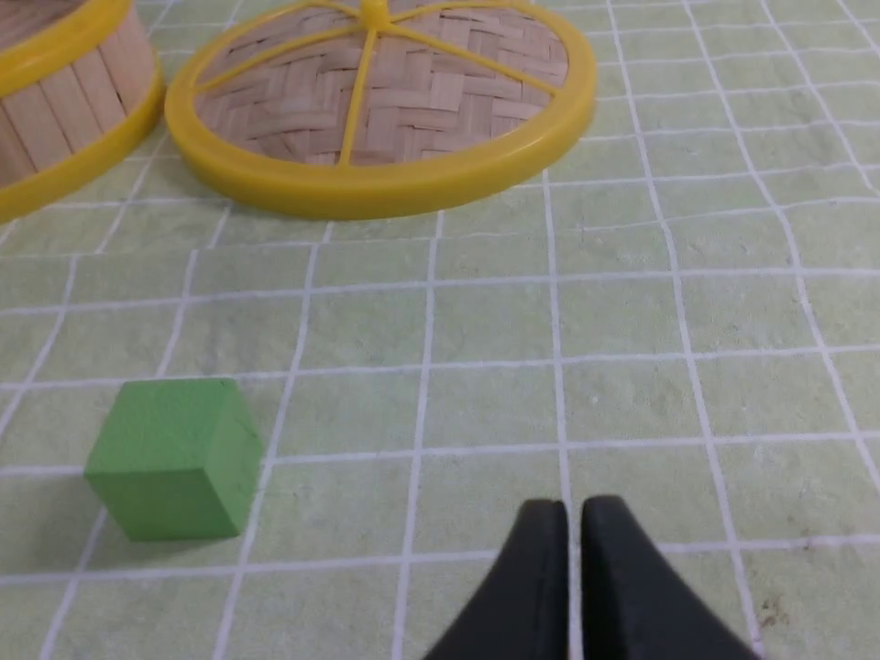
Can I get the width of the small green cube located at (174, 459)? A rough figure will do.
51 mm.
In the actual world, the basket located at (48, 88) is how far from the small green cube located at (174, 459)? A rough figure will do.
236 mm.
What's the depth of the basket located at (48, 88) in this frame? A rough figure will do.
373 mm.
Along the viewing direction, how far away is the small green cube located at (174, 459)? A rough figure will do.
230 mm.
